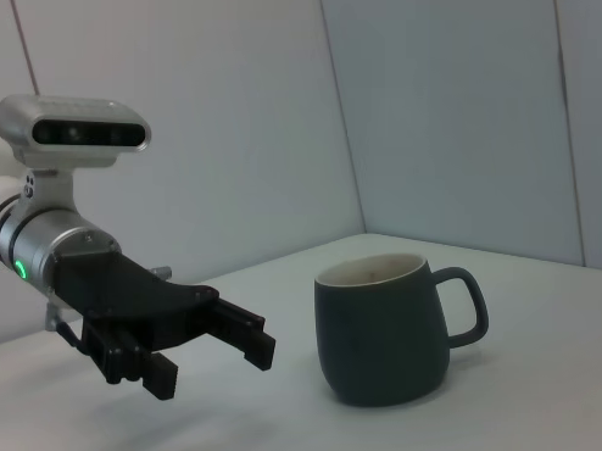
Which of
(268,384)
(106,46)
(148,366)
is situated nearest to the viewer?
(148,366)

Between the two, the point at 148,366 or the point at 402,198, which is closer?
the point at 148,366

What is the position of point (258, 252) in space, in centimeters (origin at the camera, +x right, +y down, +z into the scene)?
(-5.8, 3.8, 102.9)

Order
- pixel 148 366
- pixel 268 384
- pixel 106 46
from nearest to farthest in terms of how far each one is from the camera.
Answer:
pixel 148 366 → pixel 268 384 → pixel 106 46

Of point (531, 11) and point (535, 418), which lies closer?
point (535, 418)

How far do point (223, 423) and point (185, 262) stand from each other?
17.81 inches

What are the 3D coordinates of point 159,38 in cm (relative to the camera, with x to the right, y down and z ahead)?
(-17.9, -23.6, 95.1)

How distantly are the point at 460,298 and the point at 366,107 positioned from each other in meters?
0.379

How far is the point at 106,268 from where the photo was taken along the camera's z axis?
0.510 metres

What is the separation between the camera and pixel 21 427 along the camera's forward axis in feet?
2.071

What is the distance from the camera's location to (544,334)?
1.925 ft

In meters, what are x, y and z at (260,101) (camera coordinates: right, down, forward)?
(-0.056, -0.169, 1.017)

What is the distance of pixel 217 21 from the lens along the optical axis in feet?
3.227

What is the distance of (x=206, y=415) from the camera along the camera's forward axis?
57.5cm

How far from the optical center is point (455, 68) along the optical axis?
81.5 cm

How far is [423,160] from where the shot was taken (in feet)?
2.990

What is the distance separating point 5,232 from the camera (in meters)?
0.546

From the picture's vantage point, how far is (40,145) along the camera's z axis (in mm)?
493

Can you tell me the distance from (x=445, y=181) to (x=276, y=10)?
1.134ft

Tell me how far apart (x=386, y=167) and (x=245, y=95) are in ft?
0.705

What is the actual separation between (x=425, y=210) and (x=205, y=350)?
359 millimetres

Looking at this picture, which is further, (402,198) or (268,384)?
(402,198)

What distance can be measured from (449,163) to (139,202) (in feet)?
1.288
